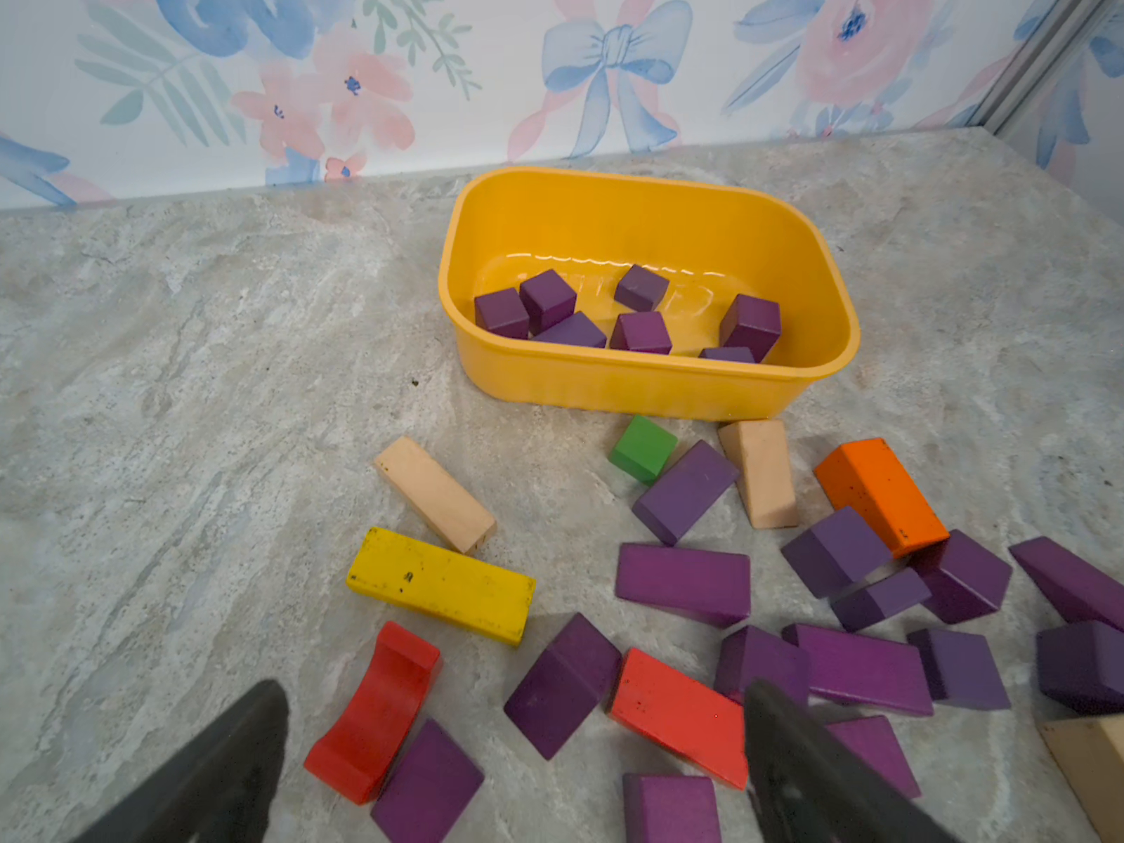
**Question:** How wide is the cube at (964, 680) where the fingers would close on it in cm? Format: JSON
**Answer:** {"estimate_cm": 3.5}

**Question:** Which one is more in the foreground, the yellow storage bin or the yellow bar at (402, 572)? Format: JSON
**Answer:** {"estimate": "yellow bar"}

